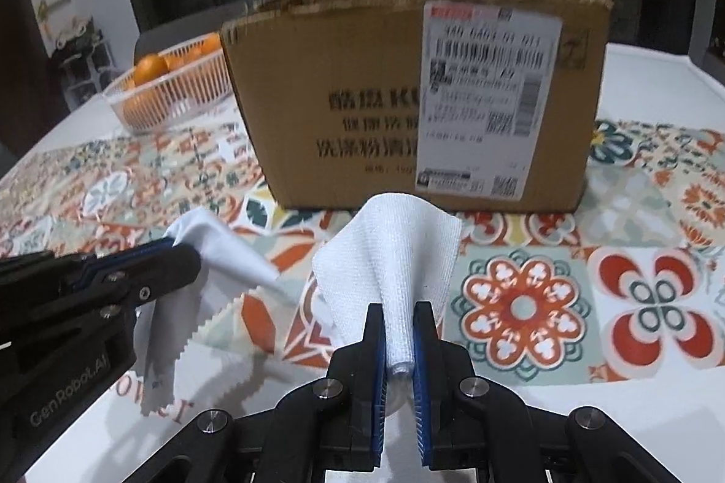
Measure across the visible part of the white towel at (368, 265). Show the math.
Real size ≈ 5.2 cm
Endpoints: (326, 243), (444, 307)
Size in the image = √((444 - 326)² + (307 - 243)²) = 134 px
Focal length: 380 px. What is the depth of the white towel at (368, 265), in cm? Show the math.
Distance from the camera = focal length × real size / size in the image = 380 × 5.2 / 134 = 14.7 cm
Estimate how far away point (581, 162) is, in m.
0.224
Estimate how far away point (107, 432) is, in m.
0.154
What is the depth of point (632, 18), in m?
2.589
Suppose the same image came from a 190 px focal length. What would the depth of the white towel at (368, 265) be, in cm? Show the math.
Distance from the camera = focal length × real size / size in the image = 190 × 5.2 / 134 = 7.4 cm
